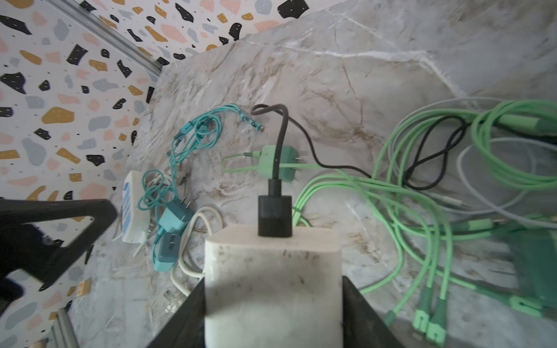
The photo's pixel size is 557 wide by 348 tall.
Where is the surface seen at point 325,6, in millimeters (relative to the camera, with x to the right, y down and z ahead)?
(80, -270, 348)

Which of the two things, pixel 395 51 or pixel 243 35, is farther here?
pixel 243 35

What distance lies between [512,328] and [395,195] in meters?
0.109

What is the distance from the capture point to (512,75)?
180 millimetres

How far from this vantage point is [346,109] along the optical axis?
25.6cm

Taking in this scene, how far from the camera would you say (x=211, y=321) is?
7.6 cm

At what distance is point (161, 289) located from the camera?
1.157 ft

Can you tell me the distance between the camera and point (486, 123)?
6.48 inches

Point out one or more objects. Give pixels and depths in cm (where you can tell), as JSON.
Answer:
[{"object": "white boxy charger plug", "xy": [271, 273], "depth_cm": 7.1}, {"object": "grey marble table", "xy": [365, 71], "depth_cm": 25.6}, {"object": "thin black cable", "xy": [280, 139]}]

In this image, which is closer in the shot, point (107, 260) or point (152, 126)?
point (107, 260)

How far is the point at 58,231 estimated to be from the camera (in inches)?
21.45

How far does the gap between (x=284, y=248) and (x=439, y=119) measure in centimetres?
21.0

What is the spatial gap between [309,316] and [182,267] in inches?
12.21

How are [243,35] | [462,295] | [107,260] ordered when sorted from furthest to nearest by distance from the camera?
[107,260]
[243,35]
[462,295]

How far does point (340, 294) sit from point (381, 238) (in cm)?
15.1

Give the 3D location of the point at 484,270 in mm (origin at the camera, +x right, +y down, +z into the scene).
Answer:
(157, 69, 157)

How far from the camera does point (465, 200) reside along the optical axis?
0.175 m

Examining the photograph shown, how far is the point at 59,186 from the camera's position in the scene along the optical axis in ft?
1.766
